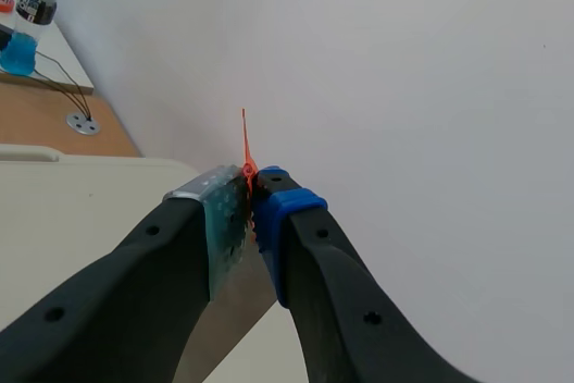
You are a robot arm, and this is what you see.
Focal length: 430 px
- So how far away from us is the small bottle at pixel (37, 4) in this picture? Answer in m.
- Roughly 0.862 m.
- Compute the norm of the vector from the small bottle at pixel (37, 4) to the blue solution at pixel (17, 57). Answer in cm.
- I get 14.0 cm.
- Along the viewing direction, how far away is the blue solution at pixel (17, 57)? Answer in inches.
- Somewhere near 36.6 in.
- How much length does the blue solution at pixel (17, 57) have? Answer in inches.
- 3.7 in.
